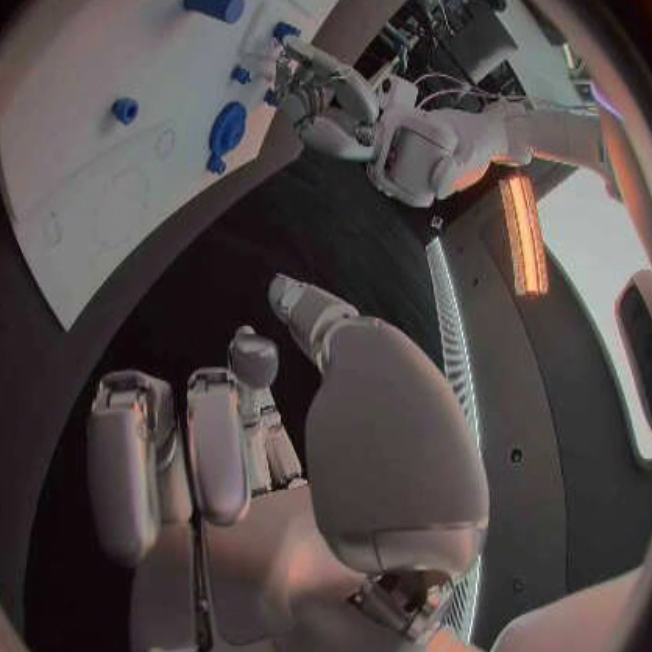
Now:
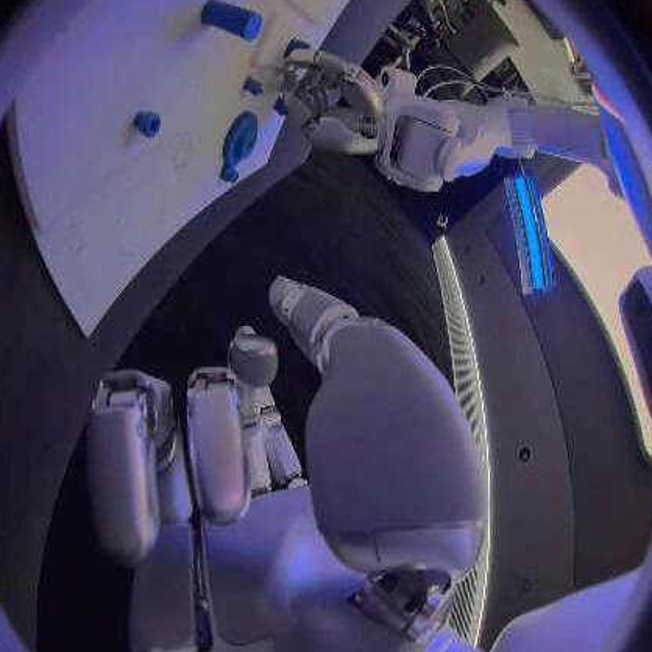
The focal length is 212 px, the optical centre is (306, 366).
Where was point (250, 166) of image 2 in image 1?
[238, 158]
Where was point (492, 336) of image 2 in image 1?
[484, 337]
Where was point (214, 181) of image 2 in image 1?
[200, 172]
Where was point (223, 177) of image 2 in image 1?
[210, 167]
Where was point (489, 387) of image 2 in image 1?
[481, 389]
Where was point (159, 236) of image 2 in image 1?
[142, 227]
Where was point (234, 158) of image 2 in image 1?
[221, 149]
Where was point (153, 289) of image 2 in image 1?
[137, 283]
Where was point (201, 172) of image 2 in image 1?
[187, 162]
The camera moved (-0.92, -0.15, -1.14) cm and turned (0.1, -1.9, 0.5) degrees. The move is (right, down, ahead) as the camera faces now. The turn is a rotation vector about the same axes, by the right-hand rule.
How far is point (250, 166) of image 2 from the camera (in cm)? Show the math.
Same point in image 1: (238, 158)
Lens distortion: too large to triangulate
Depth by eye ≈ 30.6 cm
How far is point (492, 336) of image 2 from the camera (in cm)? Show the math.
Same point in image 1: (484, 337)
Lens distortion: too large to triangulate
Depth by eye ≈ 141.3 cm
